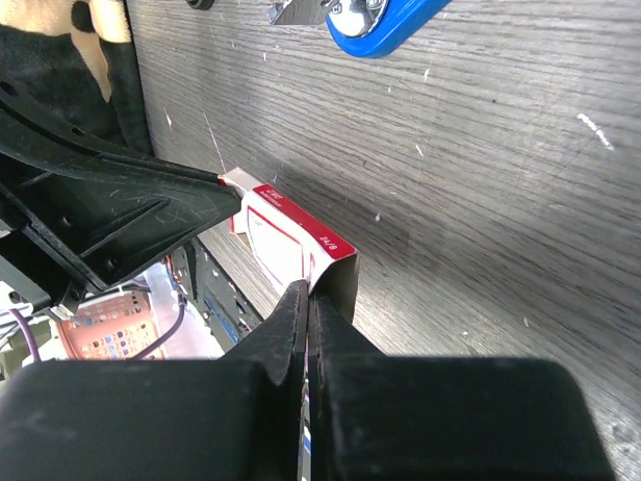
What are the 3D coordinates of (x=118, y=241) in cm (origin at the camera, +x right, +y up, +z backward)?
(-10.2, 0.0, -20.4)

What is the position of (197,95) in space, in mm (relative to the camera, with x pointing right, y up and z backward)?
(-83, 98, -274)

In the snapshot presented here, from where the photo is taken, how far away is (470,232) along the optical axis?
11.7 centimetres

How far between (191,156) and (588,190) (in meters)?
0.290

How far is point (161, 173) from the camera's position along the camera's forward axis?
0.194 metres

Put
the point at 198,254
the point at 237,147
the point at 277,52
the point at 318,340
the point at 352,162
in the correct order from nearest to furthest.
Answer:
1. the point at 318,340
2. the point at 352,162
3. the point at 277,52
4. the point at 237,147
5. the point at 198,254

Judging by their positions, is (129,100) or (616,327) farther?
(129,100)

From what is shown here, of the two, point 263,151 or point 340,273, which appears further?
point 263,151

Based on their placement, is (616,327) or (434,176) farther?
(434,176)

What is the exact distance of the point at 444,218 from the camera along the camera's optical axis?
124 mm

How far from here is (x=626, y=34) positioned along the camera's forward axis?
0.075m

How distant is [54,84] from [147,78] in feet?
0.263

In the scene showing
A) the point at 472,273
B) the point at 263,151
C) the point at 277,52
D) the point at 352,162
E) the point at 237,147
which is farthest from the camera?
the point at 237,147

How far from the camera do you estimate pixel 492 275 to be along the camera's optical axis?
11.5cm

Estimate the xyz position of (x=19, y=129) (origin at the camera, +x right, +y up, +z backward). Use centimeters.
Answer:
(-12.4, 4.6, -16.5)

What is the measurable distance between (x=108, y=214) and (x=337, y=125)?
0.120 metres

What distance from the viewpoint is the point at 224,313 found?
37.4 centimetres

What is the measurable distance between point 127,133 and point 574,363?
434 mm

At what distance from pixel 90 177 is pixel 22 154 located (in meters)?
0.025

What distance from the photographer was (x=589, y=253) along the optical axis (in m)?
0.091

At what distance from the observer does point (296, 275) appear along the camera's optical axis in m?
0.152

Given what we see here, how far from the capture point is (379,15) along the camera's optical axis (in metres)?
0.109

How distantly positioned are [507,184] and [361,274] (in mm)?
78
